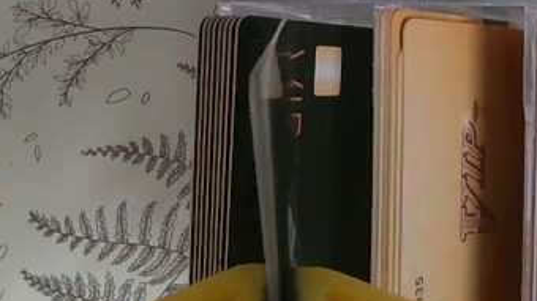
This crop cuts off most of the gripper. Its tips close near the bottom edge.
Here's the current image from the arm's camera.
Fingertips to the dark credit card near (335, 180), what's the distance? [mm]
The dark credit card near (335, 180) is 42 mm away.
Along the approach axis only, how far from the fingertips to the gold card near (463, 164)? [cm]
It's 4.7 cm.
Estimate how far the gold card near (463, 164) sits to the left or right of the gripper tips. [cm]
My estimate is 4.2 cm to the right.
